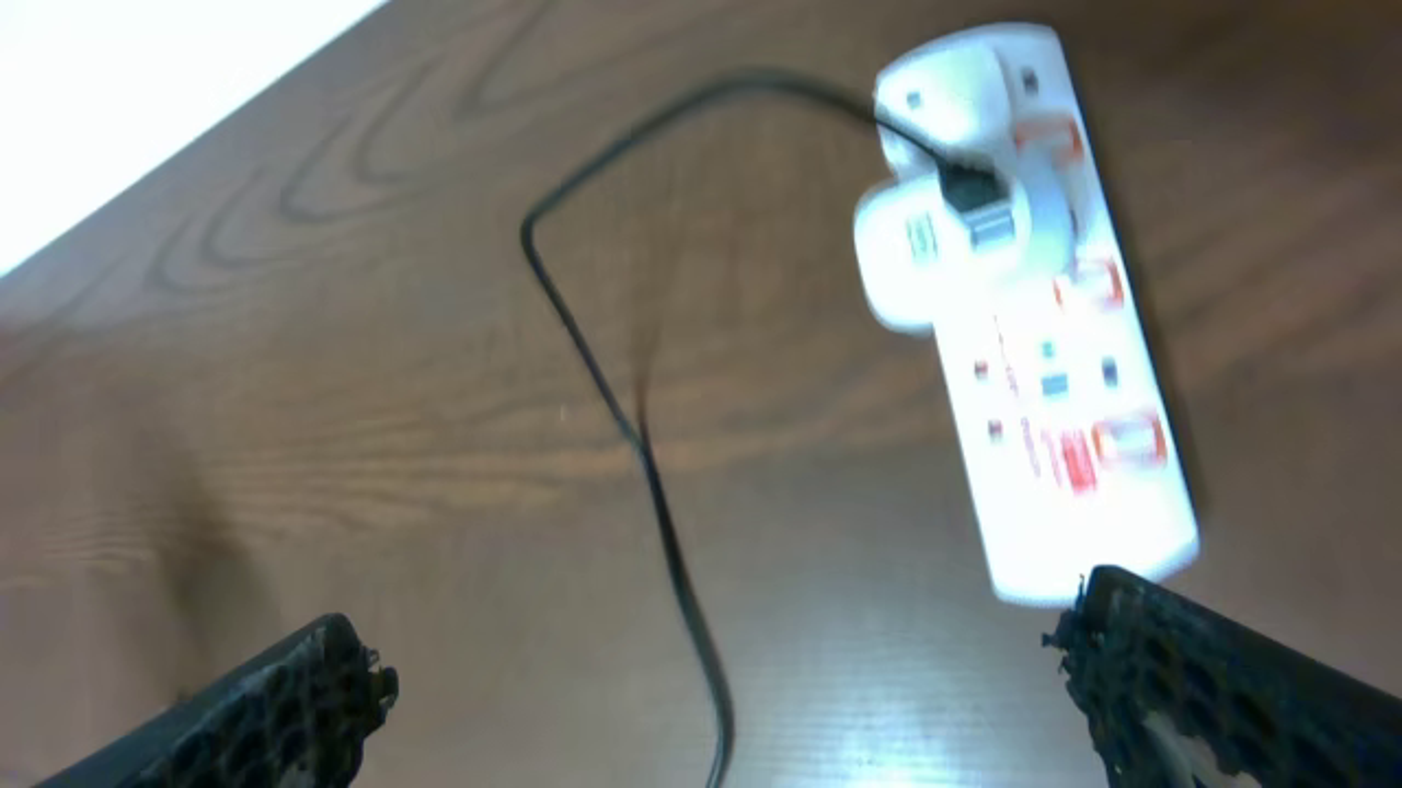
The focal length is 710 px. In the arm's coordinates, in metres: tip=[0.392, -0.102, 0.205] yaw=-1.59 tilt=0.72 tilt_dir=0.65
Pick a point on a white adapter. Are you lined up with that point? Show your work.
White adapter: at (1000, 274)
Going straight down, the gripper lands at: (957, 534)
Gap right in the image ≈ 0.024 m
Gap up in the image ≈ 0.093 m
Image right, in the arm's axes = (cos(yaw), sin(yaw)) = (cos(-1.59), sin(-1.59)) = (-0.019, -1.000)
Image up, in the arm's axes = (-sin(yaw), cos(yaw)) = (1.000, -0.019)
Move = gap right × image right + gap up × image up = 0.024 × (-0.019, -1.000) + 0.093 × (1.000, -0.019) = (0.093, -0.026) m
Target = tip + move = (0.392, -0.102) + (0.093, -0.026) = (0.485, -0.128) m
Length of the move = √(0.093² + (-0.026)²) = 0.097 m
Lined up (within 0.02 m)? 0.097 ≥ 0.02, so no
